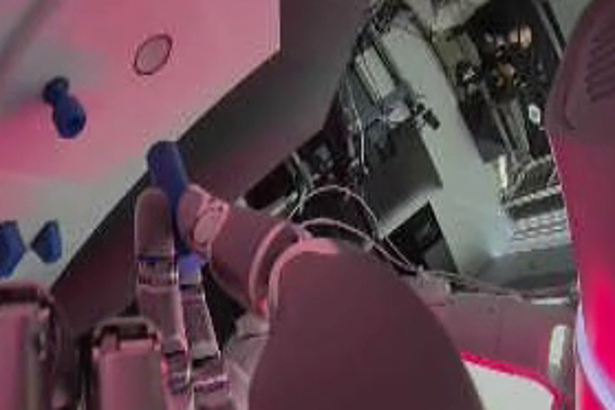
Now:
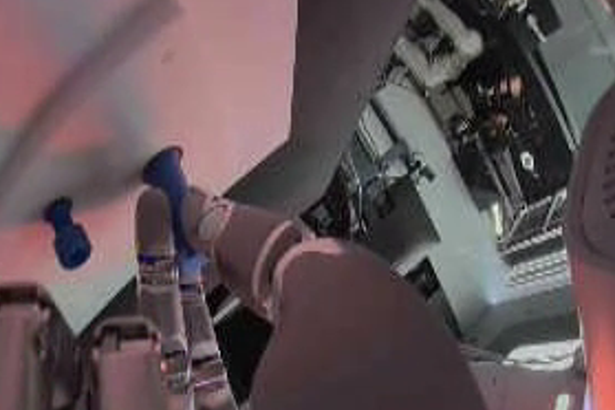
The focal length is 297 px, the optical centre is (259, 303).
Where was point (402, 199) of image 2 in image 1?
[404, 143]
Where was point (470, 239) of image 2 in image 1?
[474, 191]
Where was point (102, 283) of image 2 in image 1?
[98, 188]
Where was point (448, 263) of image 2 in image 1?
[450, 211]
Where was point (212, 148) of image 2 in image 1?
[201, 51]
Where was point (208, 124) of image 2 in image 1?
[197, 21]
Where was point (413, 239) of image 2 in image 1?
[415, 184]
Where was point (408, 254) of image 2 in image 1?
[410, 199]
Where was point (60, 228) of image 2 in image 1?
[57, 102]
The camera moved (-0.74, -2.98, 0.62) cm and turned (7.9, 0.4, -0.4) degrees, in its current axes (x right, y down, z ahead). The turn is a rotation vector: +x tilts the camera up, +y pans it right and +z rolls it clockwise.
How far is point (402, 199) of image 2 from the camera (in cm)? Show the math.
Same point in image 1: (404, 143)
Lens distortion: too large to triangulate
Depth by eye ≈ 138.2 cm
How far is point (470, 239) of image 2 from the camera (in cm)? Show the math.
Same point in image 1: (474, 191)
Lens distortion: too large to triangulate
Depth by eye ≈ 253.0 cm
